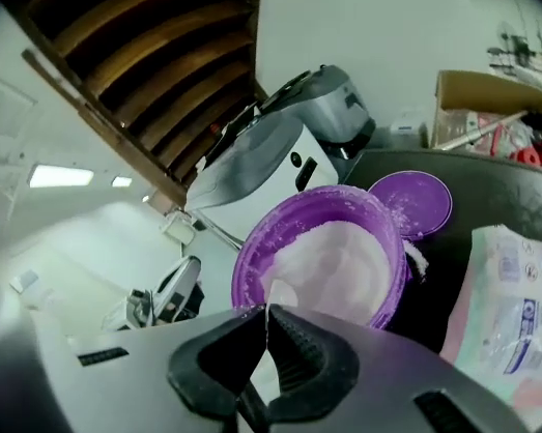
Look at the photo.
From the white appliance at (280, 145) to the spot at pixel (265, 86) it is 1.537 metres.
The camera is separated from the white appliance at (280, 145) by 0.464 metres.
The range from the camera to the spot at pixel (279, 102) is 0.809 metres.
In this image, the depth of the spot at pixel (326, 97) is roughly 0.694 metres.
